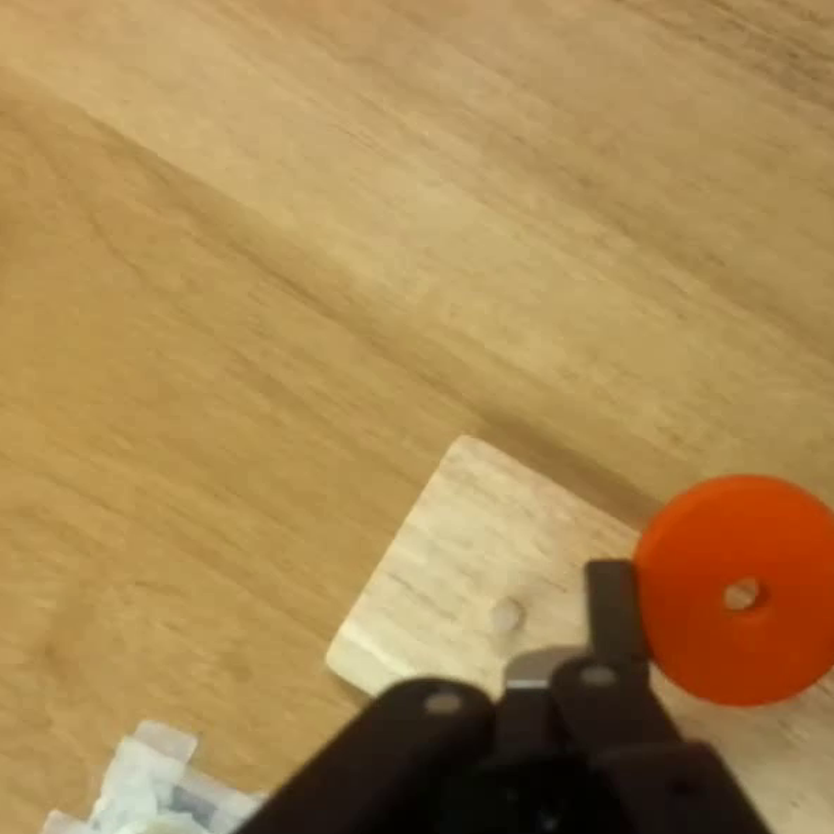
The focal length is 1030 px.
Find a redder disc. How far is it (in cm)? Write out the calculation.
Pixel: (743, 552)
Endpoints: (735, 476), (763, 703)
Size in the image = √((763 − 735)² + (703 − 476)²) = 229 px
True size ≈ 3.7 cm
Distance = focal length × true size ÷ size in the image = 1030 × 3.7 ÷ 229 = 16.6 cm
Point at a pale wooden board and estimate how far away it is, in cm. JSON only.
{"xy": [499, 536], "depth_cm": 20.2}
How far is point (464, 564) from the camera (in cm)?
20.1
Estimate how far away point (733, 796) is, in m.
0.097
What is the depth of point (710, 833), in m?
0.092
